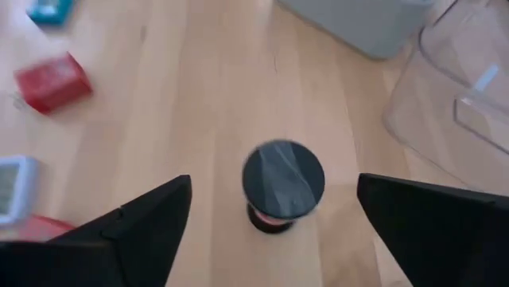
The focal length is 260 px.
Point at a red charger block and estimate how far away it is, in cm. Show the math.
Location: (53, 83)
Edges: (45, 61), (61, 105)
Size in pixels = √((61 − 45)² + (105 − 61)²) = 47 px
Real size ≈ 4.9 cm
Distance from the camera = focal length × real size / size in pixels = 260 × 4.9 / 47 = 27.1 cm
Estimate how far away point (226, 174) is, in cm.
24.9
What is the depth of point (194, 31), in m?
0.326
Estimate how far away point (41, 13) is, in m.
0.321
